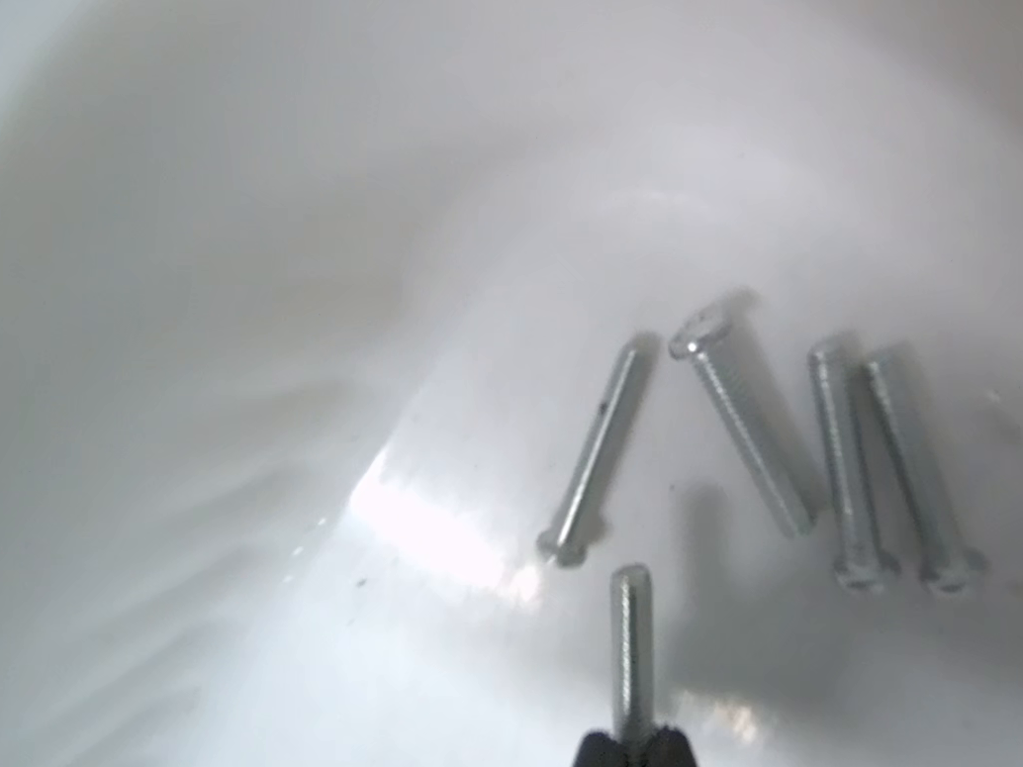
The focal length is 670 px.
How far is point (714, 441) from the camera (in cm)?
10.0
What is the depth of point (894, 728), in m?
0.11
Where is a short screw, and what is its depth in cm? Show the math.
Pixel: (697, 343)
Endpoints: (693, 317), (784, 534)
Span in pixels = √((784 - 693)² + (534 - 317)²) = 235 px
True span ≈ 3.4 cm
Distance from the camera = focal length · true span / span in pixels = 670 · 3.4 / 235 = 9.7 cm
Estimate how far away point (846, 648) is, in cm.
10.5
